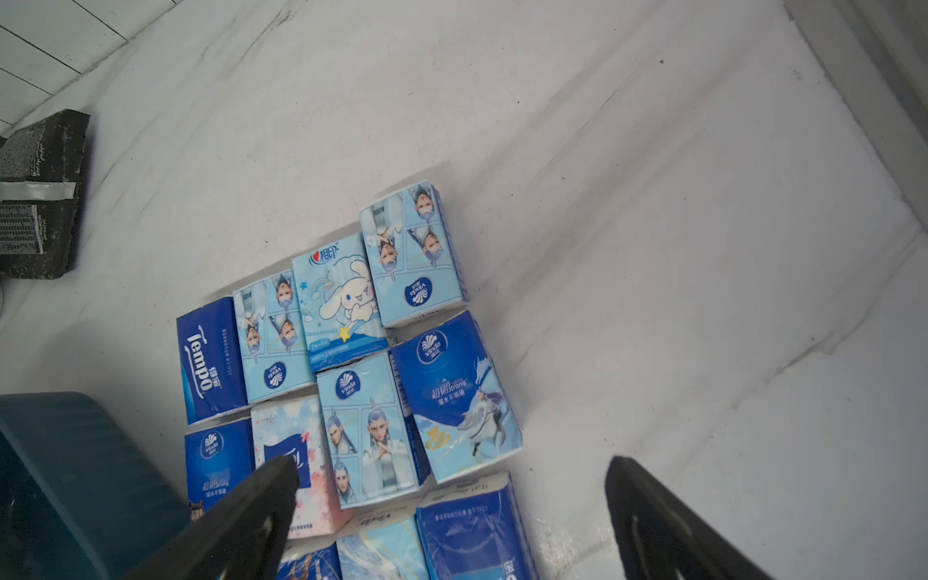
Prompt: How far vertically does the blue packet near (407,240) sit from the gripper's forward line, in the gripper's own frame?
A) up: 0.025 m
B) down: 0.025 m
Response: A

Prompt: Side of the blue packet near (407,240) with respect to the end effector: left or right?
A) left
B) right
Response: A

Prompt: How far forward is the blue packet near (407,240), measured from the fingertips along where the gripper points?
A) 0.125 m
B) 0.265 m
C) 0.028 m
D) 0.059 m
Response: A

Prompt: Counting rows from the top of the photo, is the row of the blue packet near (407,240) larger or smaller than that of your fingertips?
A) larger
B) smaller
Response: B

